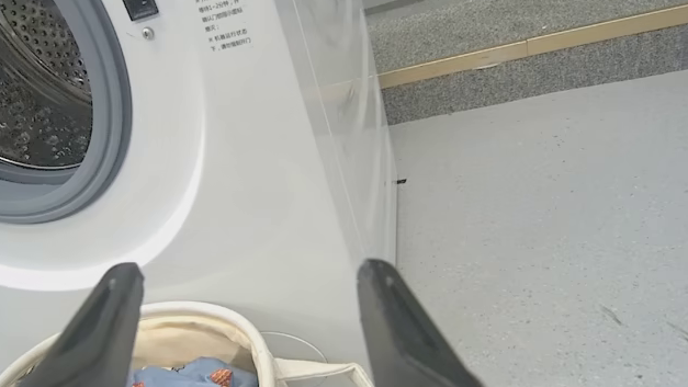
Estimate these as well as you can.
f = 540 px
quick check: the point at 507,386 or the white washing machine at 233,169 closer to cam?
the white washing machine at 233,169
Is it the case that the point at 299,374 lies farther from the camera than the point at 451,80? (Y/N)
N
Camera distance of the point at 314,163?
about 45.0 centimetres
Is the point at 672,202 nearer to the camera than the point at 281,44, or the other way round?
the point at 281,44
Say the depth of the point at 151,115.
about 45.6 centimetres
